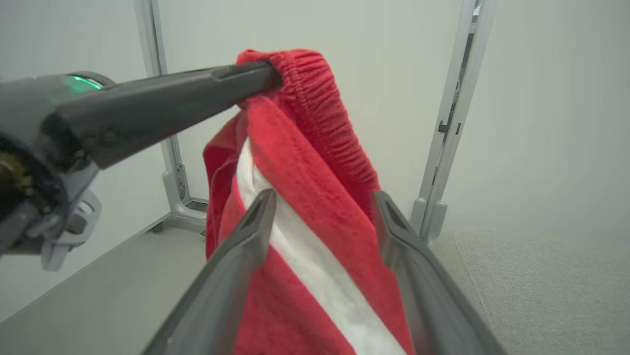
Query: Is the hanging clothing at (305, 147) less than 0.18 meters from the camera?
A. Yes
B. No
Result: A
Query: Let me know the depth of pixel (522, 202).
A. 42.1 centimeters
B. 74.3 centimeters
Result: B
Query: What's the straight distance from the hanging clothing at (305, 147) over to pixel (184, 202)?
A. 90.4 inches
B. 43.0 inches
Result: B
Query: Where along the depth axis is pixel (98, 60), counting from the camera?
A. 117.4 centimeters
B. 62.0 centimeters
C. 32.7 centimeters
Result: B
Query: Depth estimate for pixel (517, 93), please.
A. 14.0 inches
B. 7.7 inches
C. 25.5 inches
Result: C
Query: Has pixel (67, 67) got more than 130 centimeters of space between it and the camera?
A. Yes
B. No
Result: B
